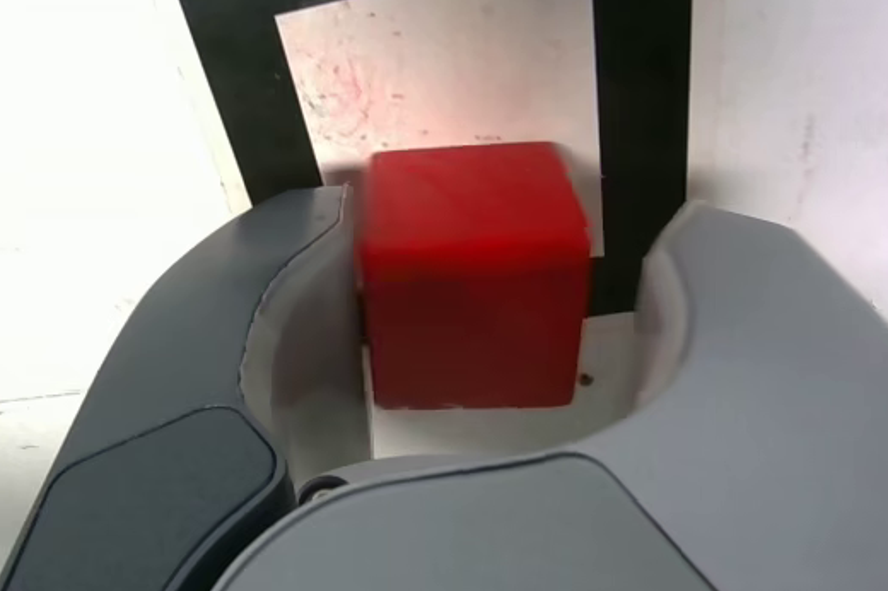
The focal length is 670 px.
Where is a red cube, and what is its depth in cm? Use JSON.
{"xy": [473, 229], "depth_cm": 11.5}
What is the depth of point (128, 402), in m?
0.077
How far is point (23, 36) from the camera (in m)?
0.140
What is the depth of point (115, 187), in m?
0.159
